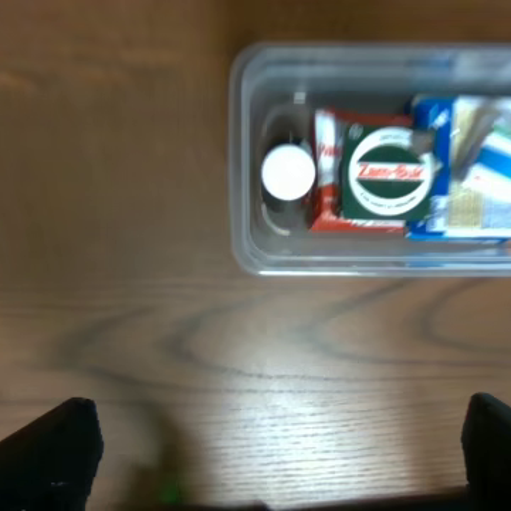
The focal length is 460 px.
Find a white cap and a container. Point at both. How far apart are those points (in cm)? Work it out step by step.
White cap: at (287, 168), depth ≈ 27.1 cm
Container: at (293, 78), depth ≈ 31.3 cm
Offset in the image plane ≈ 6.9 cm
Depth offset = 31.3 − 27.1 = 4.2 cm
Distance = √(offset in the image plane² + depth offset²) = √(6.9² + 4.2²) = 8.1 cm
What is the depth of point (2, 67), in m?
0.357
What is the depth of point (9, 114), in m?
0.362
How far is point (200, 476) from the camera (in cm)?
40.3
